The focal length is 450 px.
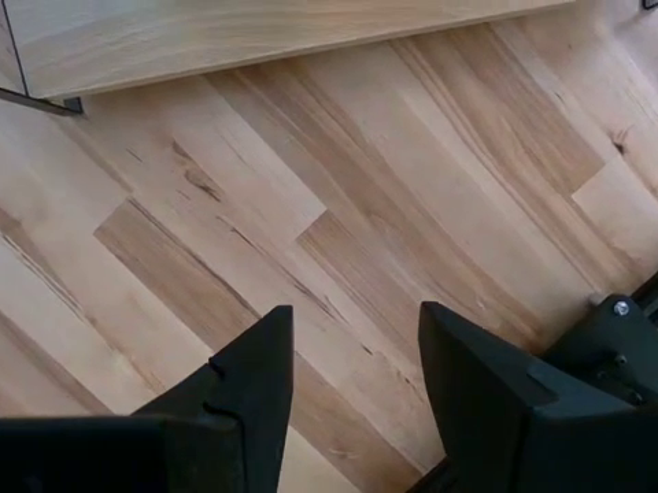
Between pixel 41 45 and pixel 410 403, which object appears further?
pixel 410 403

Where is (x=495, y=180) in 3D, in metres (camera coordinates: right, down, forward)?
(0.117, -0.047, 0.318)

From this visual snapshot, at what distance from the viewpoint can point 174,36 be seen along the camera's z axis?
251 mm

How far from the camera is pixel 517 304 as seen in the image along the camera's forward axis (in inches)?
13.05

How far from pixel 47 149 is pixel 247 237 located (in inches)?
5.86

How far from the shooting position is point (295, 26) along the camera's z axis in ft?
0.83

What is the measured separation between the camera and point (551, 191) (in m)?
0.32

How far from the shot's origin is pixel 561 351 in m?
0.32

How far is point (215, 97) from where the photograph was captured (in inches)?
11.80

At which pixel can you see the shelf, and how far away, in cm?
(281, 34), 25.4 cm

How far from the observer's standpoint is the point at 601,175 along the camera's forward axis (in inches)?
12.65

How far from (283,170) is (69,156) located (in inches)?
5.78

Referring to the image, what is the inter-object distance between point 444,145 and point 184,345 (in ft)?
0.77

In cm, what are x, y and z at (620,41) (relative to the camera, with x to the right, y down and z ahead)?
(19.9, -14.0, 30.9)

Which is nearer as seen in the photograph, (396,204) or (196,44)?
(196,44)

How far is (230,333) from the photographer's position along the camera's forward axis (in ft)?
1.06

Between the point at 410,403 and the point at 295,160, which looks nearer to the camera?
the point at 295,160

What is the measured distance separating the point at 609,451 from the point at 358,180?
0.900ft
